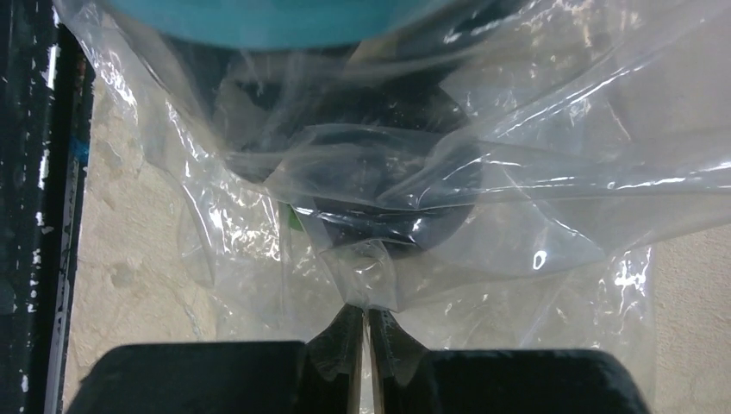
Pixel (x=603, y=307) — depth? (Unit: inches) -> I'd say 6 inches.
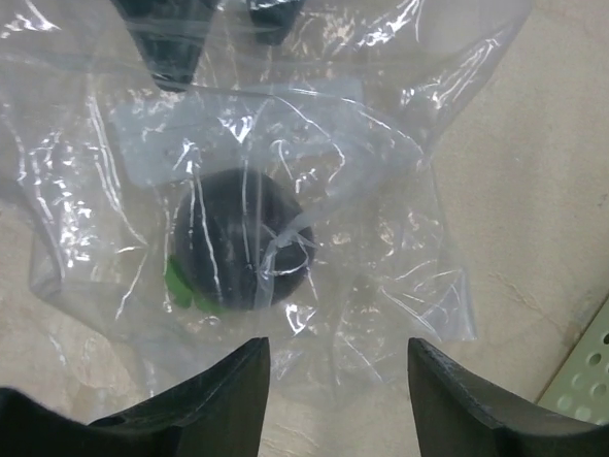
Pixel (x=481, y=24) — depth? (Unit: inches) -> I'd say 10 inches.
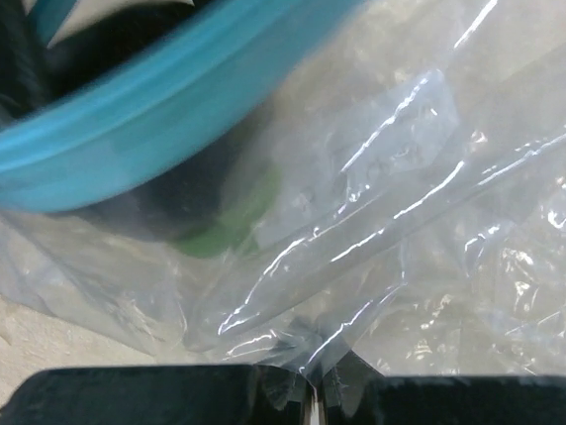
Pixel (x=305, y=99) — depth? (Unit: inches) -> I'd say 7 inches.
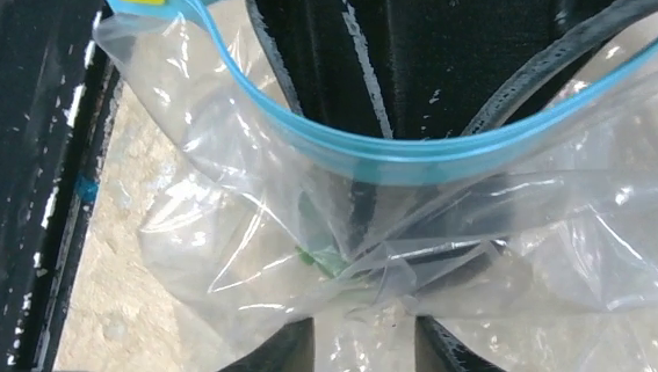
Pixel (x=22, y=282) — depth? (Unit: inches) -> I'd say 9 inches.
